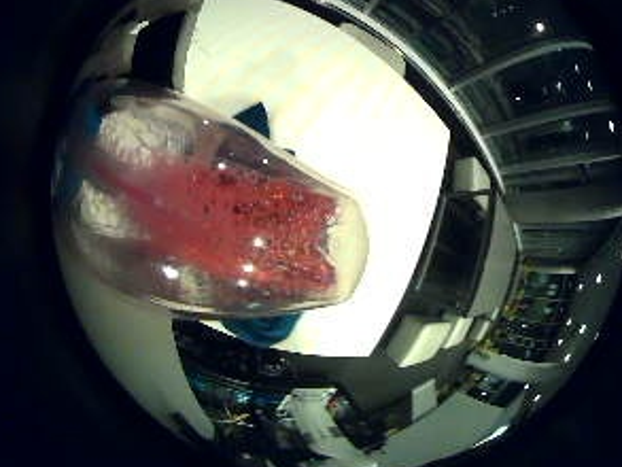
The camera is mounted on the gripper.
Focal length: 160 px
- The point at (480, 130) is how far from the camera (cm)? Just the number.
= 99
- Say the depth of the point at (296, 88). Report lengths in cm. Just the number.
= 29
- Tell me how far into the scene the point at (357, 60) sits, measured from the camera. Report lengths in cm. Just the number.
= 31
